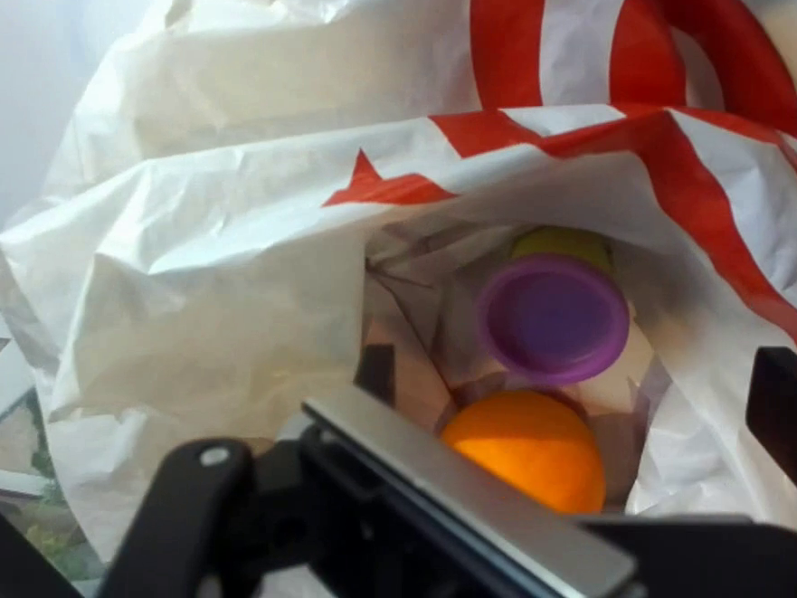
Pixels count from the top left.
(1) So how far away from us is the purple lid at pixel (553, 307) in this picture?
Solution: 211 mm
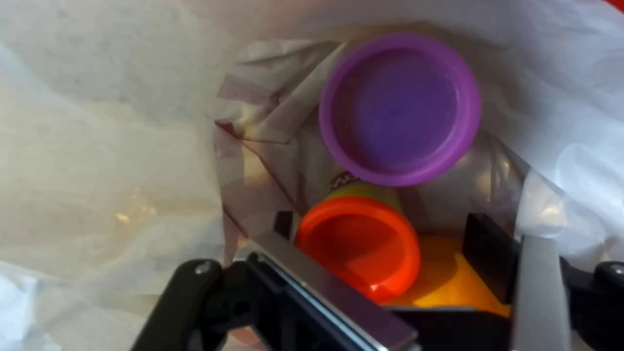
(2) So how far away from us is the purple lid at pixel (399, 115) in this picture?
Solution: 113 mm
